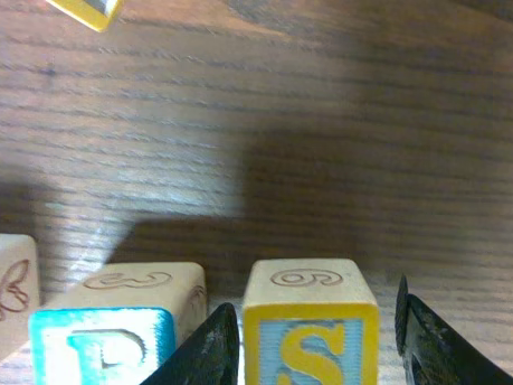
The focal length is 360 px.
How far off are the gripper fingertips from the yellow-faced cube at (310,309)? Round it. The yellow-faced cube at (310,309) is located 2 cm from the end effector's fingertips.
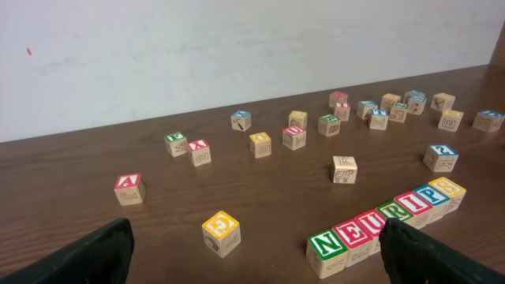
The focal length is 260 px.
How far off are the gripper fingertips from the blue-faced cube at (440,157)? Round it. The blue-faced cube at (440,157) is located 38 cm from the end effector's fingertips.
